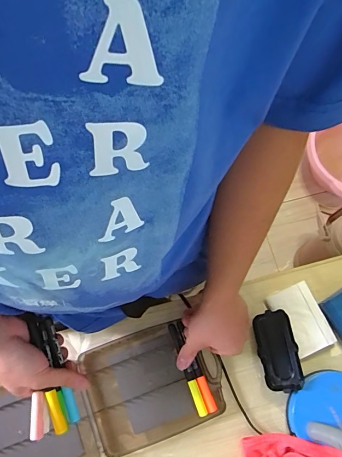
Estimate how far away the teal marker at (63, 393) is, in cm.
41.6
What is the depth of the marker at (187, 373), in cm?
50.5
